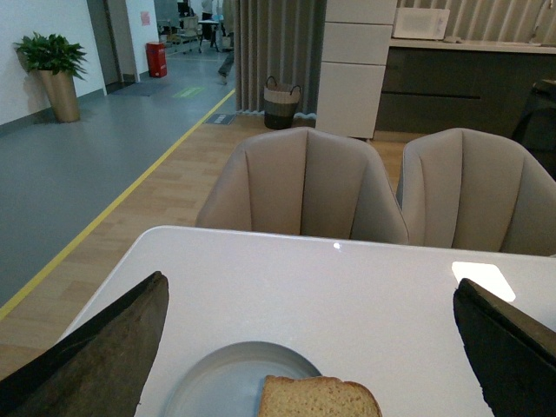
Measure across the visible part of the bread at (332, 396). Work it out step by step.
Real span ~ 13.1 cm
Edge pixels: (261, 396), (373, 396)
Apparent span = 373 - 261 = 112 px
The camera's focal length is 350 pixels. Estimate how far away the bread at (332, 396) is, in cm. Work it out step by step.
Depth = focal length * real span / apparent span = 350 * 13.1 / 112 = 40.9 cm
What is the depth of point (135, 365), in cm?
8.2
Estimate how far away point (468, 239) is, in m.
0.887
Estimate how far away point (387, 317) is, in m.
0.560
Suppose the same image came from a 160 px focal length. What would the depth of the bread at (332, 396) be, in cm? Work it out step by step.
Depth = focal length * real span / apparent span = 160 * 13.1 / 112 = 18.7 cm
